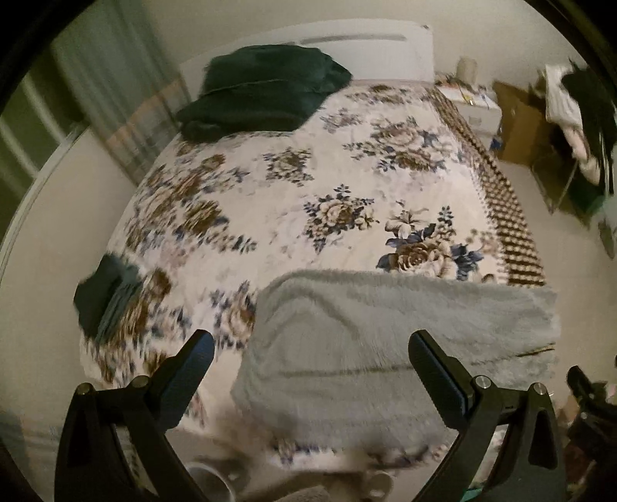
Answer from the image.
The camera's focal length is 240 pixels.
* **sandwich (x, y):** Sandwich not found
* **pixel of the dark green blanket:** (x=262, y=93)
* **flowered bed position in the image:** (x=293, y=185)
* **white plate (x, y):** White plate not visible
